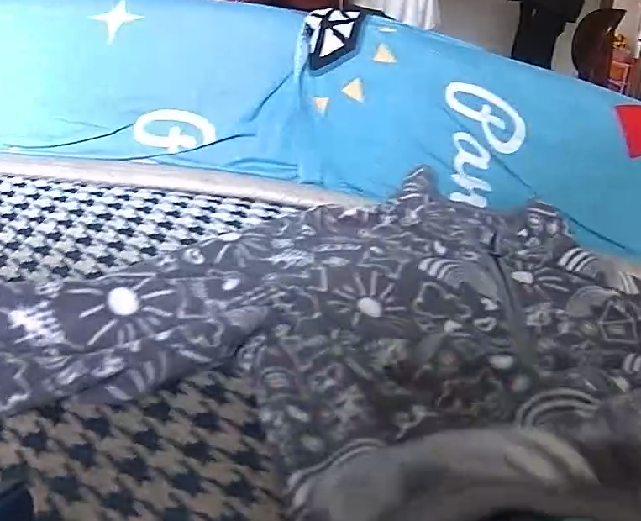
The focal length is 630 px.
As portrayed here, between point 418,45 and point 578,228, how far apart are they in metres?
0.236

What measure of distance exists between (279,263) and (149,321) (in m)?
0.115

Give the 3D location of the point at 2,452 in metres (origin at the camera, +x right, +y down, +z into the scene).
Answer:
(-0.144, 0.085, 0.249)

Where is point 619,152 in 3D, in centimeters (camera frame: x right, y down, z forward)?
(31.0, -11.8, 59.0)

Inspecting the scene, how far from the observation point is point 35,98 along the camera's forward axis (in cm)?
55.9

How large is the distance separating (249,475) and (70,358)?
0.343 ft

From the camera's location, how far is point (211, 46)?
56.3 centimetres

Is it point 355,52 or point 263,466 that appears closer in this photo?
point 263,466

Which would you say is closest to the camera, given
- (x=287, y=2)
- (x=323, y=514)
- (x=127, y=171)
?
(x=323, y=514)

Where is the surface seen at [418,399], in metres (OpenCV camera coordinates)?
(0.051, 0.069, 0.311)

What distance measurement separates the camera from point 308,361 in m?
0.331

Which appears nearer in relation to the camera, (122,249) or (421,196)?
(122,249)

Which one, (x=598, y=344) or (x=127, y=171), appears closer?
(x=598, y=344)

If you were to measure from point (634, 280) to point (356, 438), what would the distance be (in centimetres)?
36.0

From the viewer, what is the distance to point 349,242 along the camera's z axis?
1.520ft

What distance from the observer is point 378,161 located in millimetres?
579

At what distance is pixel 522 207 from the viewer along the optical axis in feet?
1.804

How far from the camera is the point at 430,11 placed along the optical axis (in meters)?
2.021

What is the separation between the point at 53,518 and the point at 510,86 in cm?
53.9

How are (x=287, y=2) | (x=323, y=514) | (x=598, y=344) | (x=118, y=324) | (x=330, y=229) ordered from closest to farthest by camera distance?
(x=323, y=514) < (x=118, y=324) < (x=598, y=344) < (x=330, y=229) < (x=287, y=2)

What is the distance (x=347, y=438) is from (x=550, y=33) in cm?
303.0

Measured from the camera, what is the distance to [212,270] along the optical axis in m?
0.411

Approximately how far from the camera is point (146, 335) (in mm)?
328
